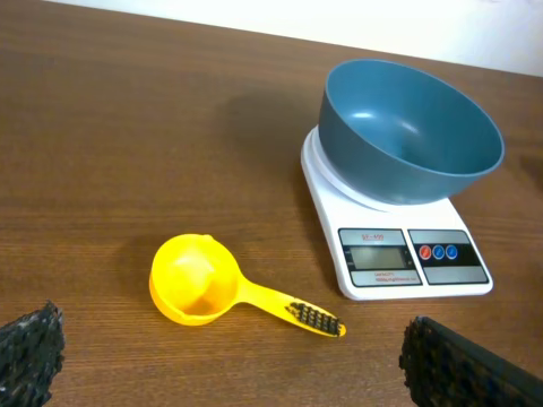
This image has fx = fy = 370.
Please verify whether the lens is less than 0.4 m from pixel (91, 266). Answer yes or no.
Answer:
Yes.
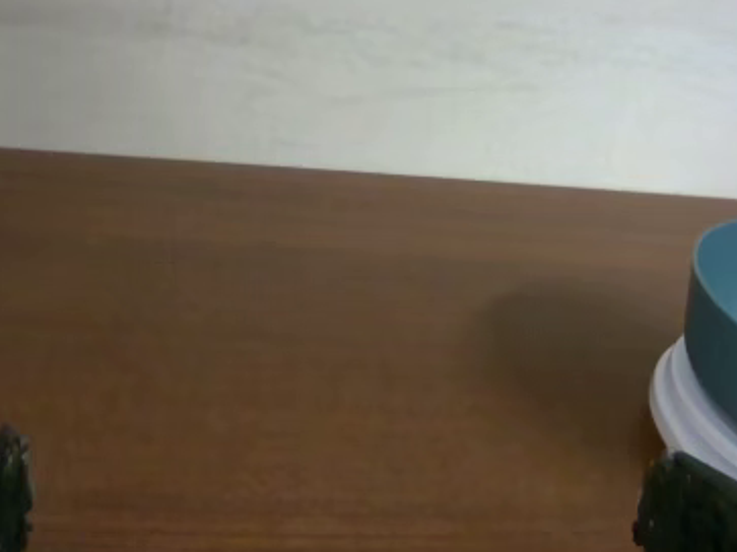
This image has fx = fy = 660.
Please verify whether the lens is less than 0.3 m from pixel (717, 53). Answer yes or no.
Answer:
No.
